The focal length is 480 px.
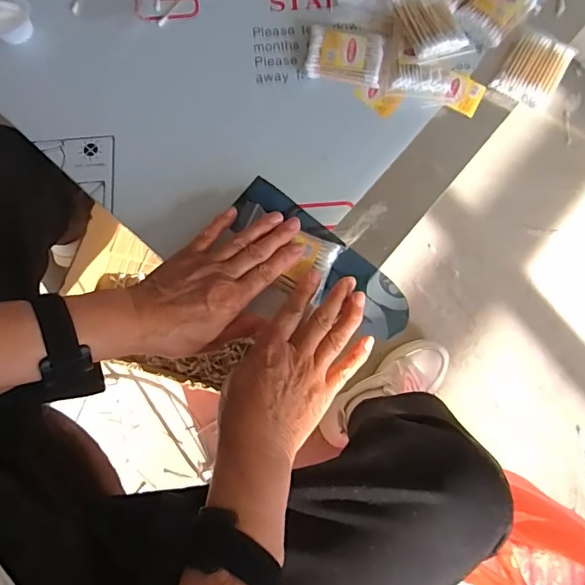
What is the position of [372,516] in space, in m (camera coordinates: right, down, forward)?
(0.059, 0.166, 0.376)

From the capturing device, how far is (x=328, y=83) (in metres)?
0.473

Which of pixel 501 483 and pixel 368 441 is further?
pixel 368 441

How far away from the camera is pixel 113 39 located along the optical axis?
0.489 m

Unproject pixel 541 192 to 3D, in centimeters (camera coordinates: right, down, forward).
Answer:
(49.0, -20.0, 95.5)

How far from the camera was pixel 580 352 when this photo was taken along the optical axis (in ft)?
2.960

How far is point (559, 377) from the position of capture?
895mm

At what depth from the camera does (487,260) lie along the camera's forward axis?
0.929 meters

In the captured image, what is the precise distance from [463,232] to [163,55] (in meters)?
0.664

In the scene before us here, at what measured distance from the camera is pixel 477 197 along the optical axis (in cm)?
95.2

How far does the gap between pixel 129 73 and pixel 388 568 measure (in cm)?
52.3

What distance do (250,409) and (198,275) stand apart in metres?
0.117

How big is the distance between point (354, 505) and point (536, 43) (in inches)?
18.42

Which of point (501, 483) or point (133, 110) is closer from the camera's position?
point (501, 483)

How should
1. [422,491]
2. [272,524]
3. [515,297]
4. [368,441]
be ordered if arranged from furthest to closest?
1. [515,297]
2. [368,441]
3. [422,491]
4. [272,524]

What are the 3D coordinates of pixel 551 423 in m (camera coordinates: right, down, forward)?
(0.448, 0.224, 0.881)

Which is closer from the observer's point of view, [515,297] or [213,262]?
[213,262]

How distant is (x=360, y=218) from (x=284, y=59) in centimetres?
19.0

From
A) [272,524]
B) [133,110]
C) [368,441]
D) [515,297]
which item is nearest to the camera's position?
[272,524]

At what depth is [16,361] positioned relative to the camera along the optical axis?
12.56 inches

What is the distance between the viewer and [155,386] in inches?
34.28

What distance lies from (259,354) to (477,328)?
25.67 inches

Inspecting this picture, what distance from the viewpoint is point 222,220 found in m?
0.425
